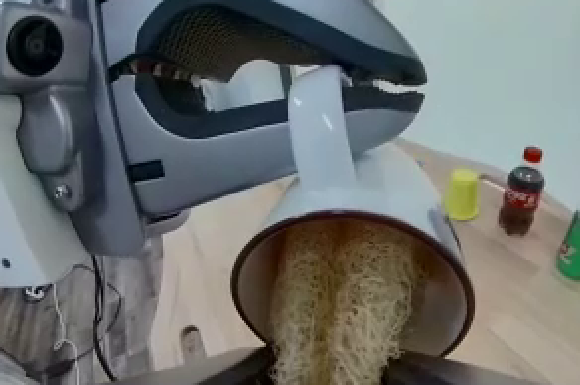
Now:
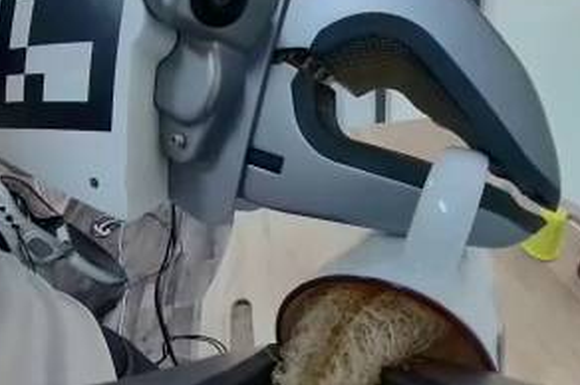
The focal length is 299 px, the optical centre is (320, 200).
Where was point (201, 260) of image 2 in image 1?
[143, 300]
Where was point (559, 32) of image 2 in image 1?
[445, 9]
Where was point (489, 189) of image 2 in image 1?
moved
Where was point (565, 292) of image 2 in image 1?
[491, 245]
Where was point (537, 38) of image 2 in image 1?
[425, 18]
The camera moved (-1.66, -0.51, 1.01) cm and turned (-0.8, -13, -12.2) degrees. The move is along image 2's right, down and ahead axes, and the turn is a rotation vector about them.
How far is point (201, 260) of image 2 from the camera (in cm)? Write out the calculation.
Match in image 1: (143, 300)
Lens distortion: too large to triangulate
Depth: about 172.7 cm
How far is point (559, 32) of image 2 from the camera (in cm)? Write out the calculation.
Match in image 1: (445, 9)
Lens distortion: too large to triangulate
Depth: about 72.6 cm
